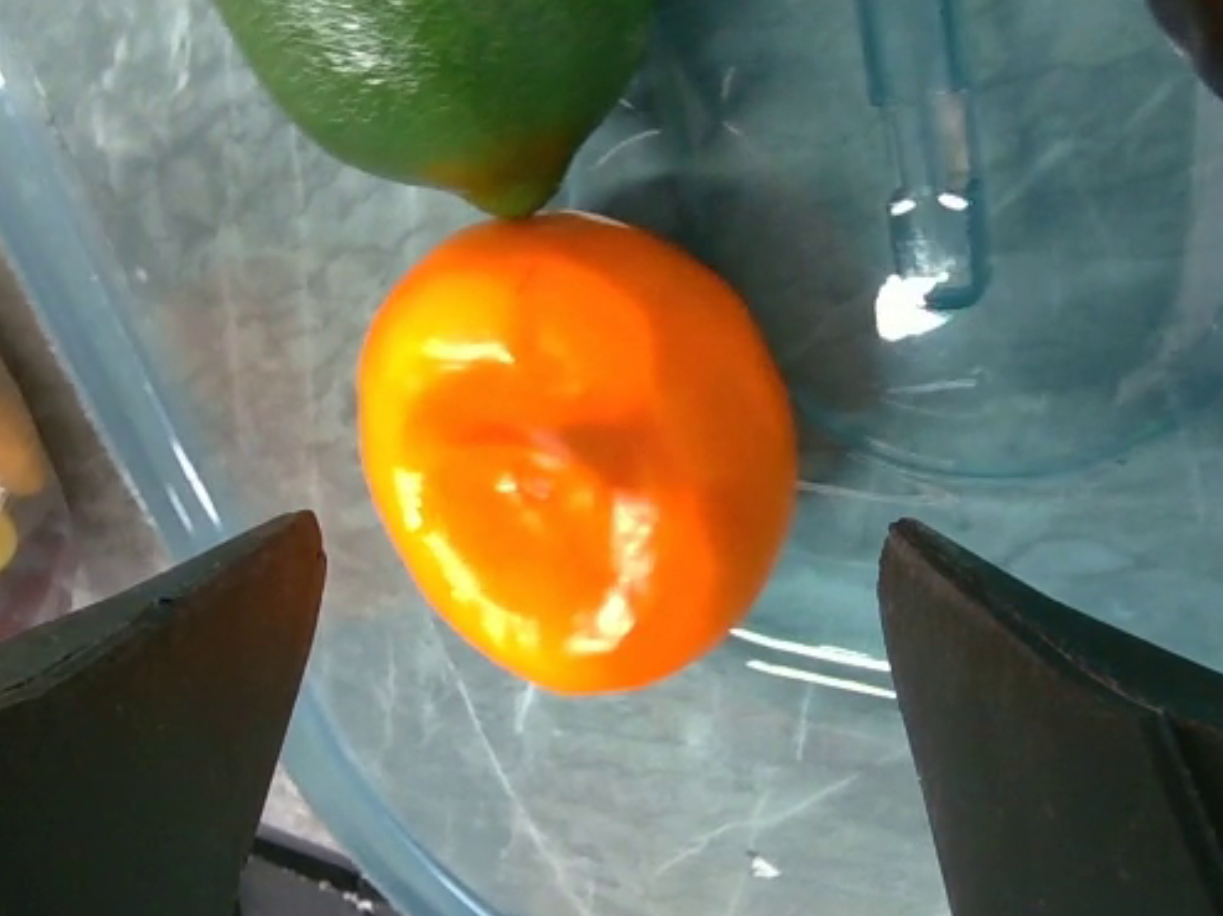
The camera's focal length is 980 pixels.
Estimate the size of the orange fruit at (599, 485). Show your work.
Physical size ~ 7.9 cm
Opposite edges: (471, 228), (688, 662)
Size in pixels = sqrt((688 - 471)**2 + (662 - 228)**2) = 485 px
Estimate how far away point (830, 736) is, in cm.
23.2
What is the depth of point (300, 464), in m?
0.285
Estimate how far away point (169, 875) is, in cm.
10.2
